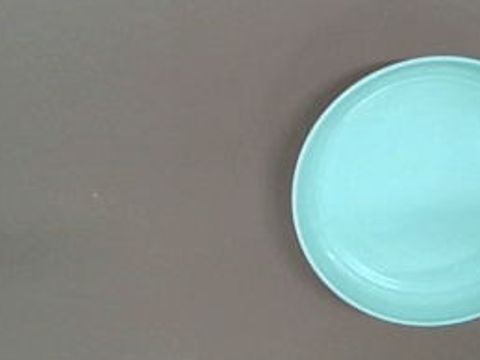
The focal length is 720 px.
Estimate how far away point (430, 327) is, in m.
0.55
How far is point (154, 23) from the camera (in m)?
0.47
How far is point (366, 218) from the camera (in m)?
0.51
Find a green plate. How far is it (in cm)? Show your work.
Position in the image: (434, 182)
Edge pixels: (435, 56), (435, 325)
Size in the image = 325 − 56 = 269 px
Actual size ≈ 19.5 cm
Depth = focal length × actual size / size in the image = 720 × 19.5 / 269 = 52.2 cm
